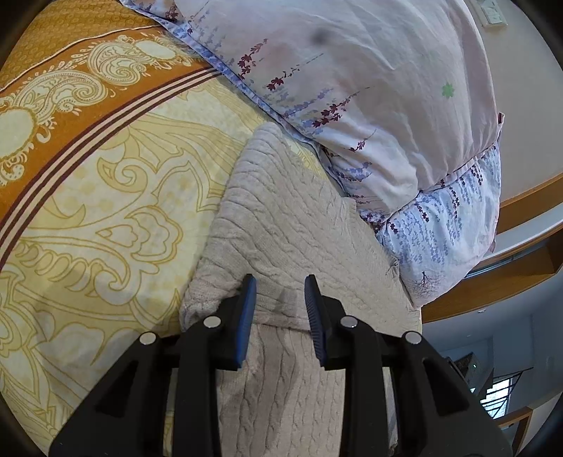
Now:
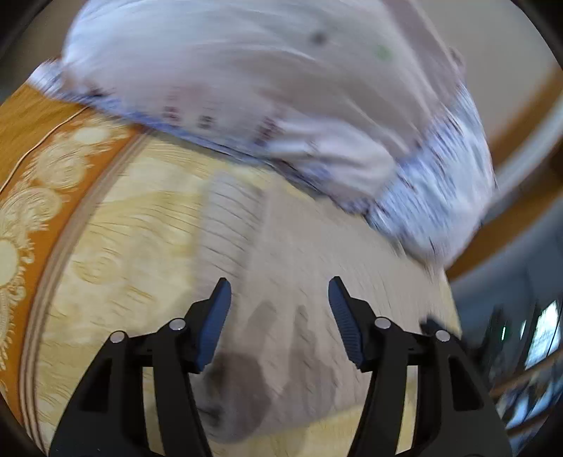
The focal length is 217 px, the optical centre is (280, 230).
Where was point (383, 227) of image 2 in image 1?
[388, 244]
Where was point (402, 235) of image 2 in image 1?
[402, 258]
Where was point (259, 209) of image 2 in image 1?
[298, 182]
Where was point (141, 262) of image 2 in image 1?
[176, 185]
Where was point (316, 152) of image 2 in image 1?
[359, 150]
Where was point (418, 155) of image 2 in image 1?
[439, 191]
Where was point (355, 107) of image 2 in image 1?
[407, 125]
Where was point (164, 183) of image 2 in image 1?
[218, 122]
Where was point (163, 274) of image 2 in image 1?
[196, 206]
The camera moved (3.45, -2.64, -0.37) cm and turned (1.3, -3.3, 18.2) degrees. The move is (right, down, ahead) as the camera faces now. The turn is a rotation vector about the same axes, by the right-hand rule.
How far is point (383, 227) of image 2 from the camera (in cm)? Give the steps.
Match in image 1: (388, 244)
Lens distortion: too large to triangulate
Depth ≈ 35.5 cm
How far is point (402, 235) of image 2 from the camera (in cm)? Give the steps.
Match in image 1: (402, 258)
Lens distortion: too large to triangulate
Depth ≈ 36.3 cm
